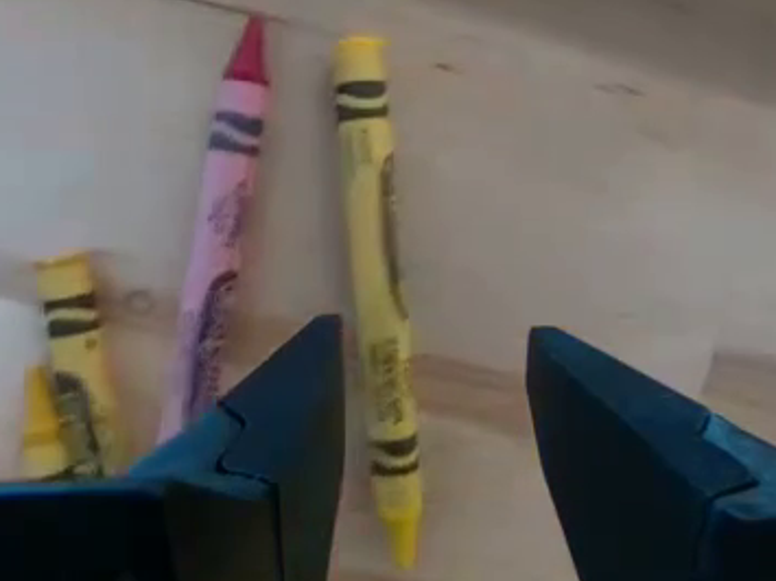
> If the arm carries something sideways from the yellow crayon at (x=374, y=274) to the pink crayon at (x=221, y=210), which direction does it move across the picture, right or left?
Left
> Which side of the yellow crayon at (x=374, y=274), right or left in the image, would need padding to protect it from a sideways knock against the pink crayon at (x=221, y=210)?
Left
